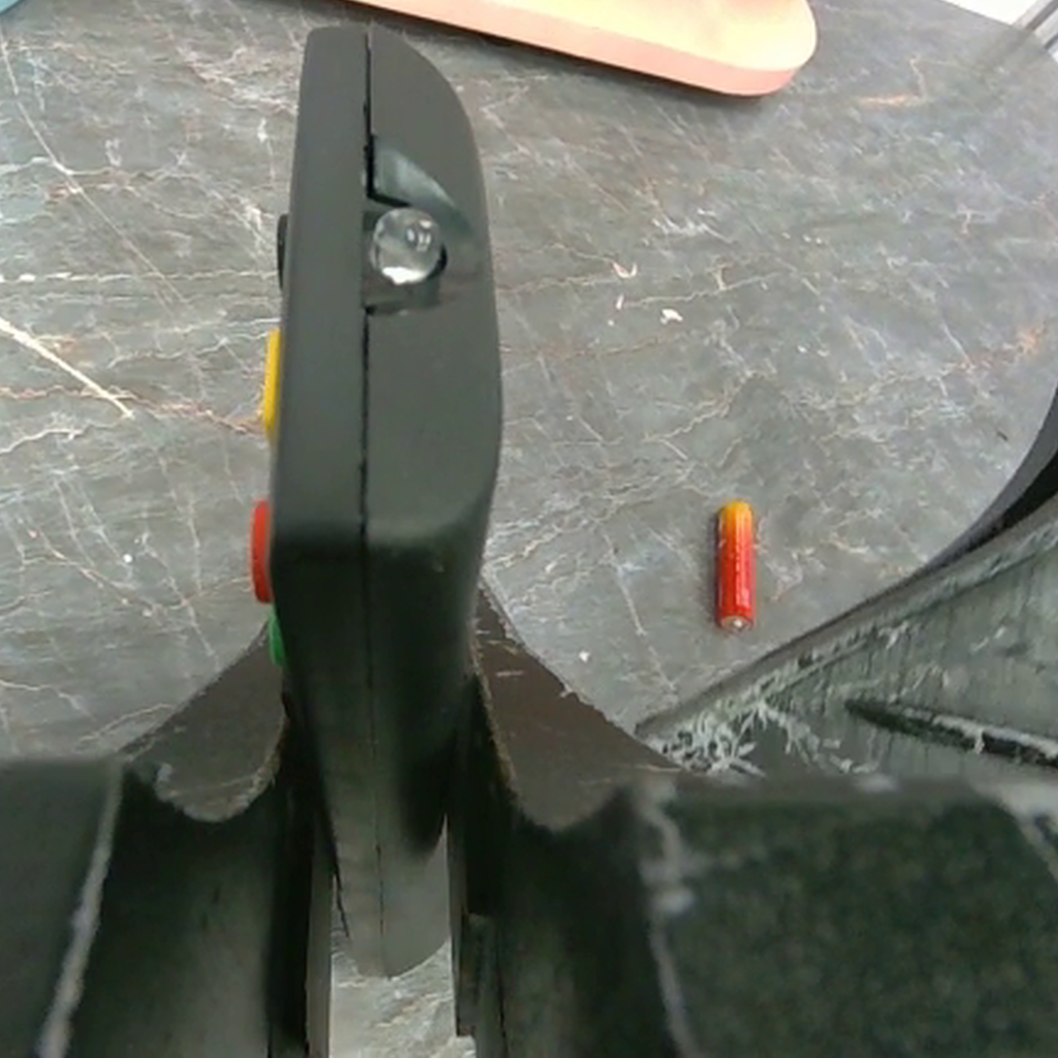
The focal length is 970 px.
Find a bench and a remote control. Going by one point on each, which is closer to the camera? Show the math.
Bench: pixel (889, 347), depth ≈ 41.6 cm
Remote control: pixel (386, 322), depth ≈ 6.8 cm
Comparison: 6.8 < 41.6
Answer: remote control
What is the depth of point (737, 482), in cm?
33.0
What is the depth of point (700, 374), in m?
0.35
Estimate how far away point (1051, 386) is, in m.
0.46
